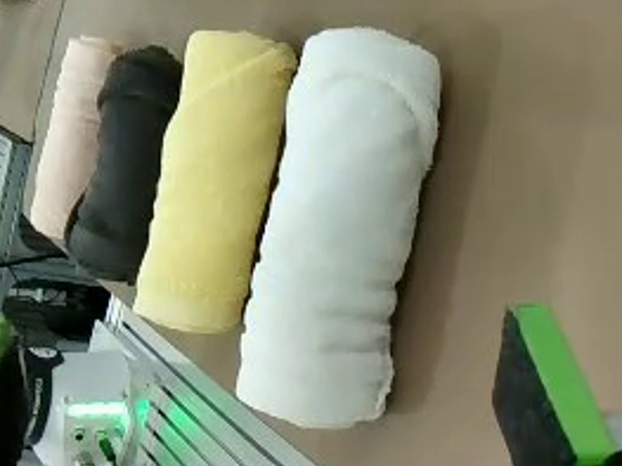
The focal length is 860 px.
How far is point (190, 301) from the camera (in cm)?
57.1
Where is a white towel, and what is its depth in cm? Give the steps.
Location: (365, 93)
Opposite edges: (304, 423), (376, 32)
Span in pixels = √((376 - 304)² + (423 - 32)²) = 398 px
True span ≈ 20.4 cm
Depth = focal length × true span / span in pixels = 860 × 20.4 / 398 = 44.1 cm
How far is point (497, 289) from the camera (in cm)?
40.8
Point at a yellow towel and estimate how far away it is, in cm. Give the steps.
Location: (230, 117)
Opposite edges: (184, 328), (243, 34)
Span in pixels = √((243 - 184)² + (328 - 34)²) = 300 px
True span ≈ 20.7 cm
Depth = focal length × true span / span in pixels = 860 × 20.7 / 300 = 59.3 cm
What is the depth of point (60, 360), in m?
1.063
